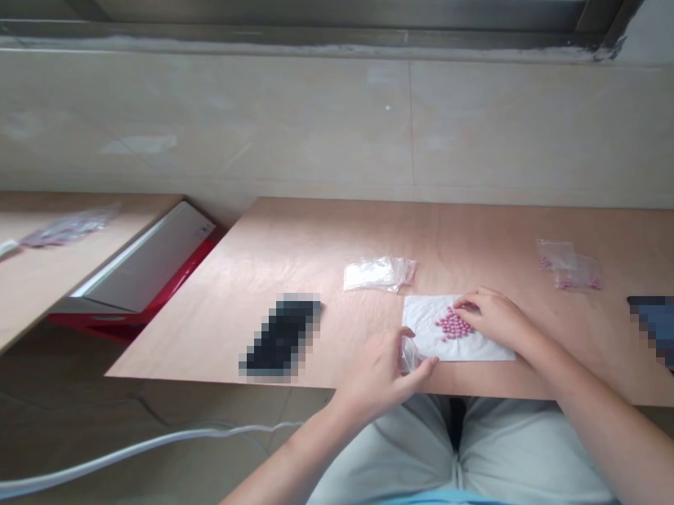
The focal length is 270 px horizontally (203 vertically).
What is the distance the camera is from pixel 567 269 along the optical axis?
40.4cm

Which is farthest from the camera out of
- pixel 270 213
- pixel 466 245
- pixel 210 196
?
pixel 210 196

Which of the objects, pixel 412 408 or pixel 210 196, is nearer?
pixel 412 408

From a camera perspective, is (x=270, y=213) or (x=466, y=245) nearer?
(x=466, y=245)

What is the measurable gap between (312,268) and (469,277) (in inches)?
12.25

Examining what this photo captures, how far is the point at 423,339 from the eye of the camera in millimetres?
415

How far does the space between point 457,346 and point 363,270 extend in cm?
24.7

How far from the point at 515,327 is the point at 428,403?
243 millimetres

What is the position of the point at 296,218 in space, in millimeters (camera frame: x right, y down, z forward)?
(-85, -108, 695)

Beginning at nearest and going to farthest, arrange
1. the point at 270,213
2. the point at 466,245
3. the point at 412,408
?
the point at 412,408 → the point at 466,245 → the point at 270,213

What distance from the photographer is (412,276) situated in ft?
1.622

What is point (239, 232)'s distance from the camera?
70.1cm

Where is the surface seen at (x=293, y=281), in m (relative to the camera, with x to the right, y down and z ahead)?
(-0.072, 0.072, 0.570)

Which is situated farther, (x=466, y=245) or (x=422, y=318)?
(x=466, y=245)

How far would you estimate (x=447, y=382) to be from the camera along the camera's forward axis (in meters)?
0.365

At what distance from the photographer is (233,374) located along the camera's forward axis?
18.55 inches

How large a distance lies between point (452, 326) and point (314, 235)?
15.24 inches

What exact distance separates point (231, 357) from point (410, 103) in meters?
0.610

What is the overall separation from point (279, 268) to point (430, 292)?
306 millimetres

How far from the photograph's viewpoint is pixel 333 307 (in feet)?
1.665

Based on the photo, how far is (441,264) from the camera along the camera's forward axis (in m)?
0.500

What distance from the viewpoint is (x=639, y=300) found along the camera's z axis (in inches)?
12.66

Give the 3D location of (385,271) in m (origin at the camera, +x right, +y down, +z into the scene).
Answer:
(0.094, 0.049, 0.514)
